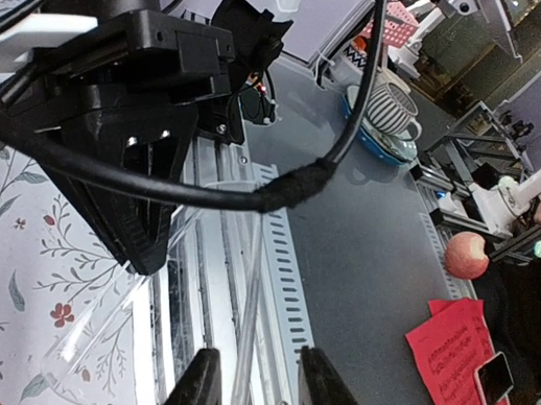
Operator: What's the z-distance of point x=9, y=165 from the camera, in millimeters? Tell me briefly.
Robot: 251 mm, roughly.
Operator: Tell me the distance between point x=247, y=317 and point x=237, y=179. Report lengths in millimeters. Tell me briefly.
Robot: The distance is about 160 mm.
Operator: Ranking point x=237, y=179 and point x=262, y=396 by distance from the camera, which comes out farther? Tell me briefly.
Robot: Farther: point x=237, y=179
Operator: Can you tell how far point x=247, y=317 is from the camera, in millimeters? Tell me briefly.
Robot: That's 314 mm.
